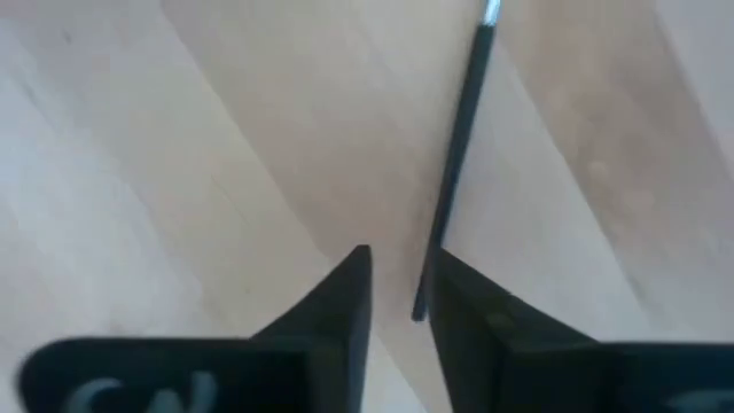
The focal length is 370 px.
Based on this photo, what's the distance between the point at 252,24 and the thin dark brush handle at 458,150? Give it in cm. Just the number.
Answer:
8.3
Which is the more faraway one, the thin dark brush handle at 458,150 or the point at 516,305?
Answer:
thin dark brush handle at 458,150
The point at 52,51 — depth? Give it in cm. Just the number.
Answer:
12.9
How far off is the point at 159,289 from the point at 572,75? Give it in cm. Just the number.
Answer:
17.1
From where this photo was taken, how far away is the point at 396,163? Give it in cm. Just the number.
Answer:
13.4
